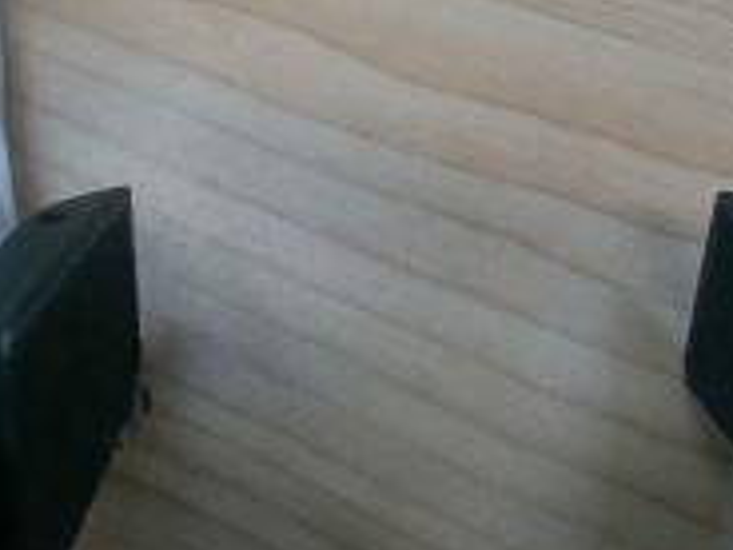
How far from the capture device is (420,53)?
0.496ft

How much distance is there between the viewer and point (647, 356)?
0.446 ft

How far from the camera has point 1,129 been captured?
0.151 m

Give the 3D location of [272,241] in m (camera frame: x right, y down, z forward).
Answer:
(-0.016, -0.006, 0.147)

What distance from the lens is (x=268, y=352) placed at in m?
0.142

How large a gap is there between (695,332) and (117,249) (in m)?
0.088

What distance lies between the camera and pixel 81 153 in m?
0.156

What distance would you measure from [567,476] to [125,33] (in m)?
0.111

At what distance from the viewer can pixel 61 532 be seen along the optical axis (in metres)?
0.078

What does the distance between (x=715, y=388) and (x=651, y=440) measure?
0.061 feet

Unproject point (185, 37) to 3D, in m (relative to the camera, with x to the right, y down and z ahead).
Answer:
(-0.034, -0.045, 0.159)

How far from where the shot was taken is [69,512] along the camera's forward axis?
0.080 metres

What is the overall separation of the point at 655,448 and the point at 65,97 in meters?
0.119

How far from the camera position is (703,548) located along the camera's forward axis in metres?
0.130

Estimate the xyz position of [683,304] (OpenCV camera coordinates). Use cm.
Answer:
(4.9, 0.4, 13.8)

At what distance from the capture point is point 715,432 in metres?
0.127
